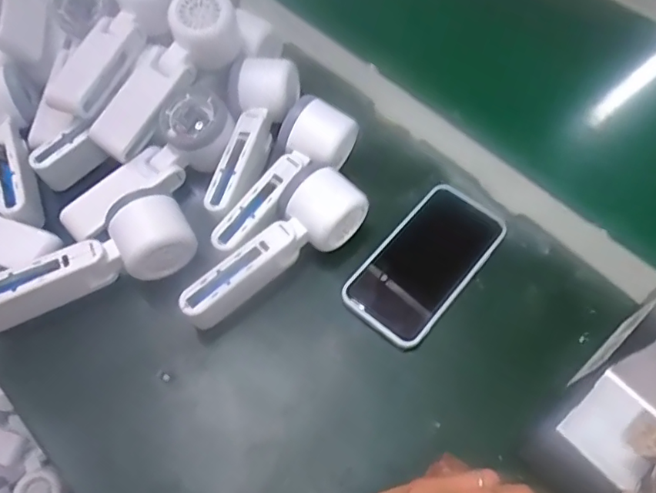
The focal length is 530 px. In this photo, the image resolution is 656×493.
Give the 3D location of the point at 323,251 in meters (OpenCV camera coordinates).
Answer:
(-0.003, 0.004, 0.434)

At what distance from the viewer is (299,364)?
402 mm

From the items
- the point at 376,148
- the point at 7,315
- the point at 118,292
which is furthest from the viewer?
the point at 376,148

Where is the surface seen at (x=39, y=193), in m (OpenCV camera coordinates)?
(-0.238, -0.044, 0.440)

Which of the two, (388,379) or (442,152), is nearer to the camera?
(388,379)

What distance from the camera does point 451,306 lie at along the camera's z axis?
42.4cm

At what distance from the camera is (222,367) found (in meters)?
0.403

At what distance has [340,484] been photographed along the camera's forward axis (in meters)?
0.366

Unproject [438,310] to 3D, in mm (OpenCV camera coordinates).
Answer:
(87, 50, 417)

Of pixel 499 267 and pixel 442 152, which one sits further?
pixel 442 152

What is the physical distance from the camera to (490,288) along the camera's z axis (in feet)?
1.419

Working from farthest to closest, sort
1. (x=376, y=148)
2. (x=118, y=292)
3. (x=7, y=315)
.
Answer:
(x=376, y=148) → (x=118, y=292) → (x=7, y=315)

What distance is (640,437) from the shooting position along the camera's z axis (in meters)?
0.301

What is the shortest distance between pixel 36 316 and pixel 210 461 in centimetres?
17.1

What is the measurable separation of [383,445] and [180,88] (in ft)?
1.063

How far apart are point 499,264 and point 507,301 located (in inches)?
1.24

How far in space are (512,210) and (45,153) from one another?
0.392 m

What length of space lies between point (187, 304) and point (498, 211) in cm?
27.0

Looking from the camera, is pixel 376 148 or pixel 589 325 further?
pixel 376 148

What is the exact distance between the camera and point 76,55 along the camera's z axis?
1.460ft

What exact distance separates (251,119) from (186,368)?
0.690 ft

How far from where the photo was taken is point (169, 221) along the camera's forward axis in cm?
39.9

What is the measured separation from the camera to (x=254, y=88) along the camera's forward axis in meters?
0.463
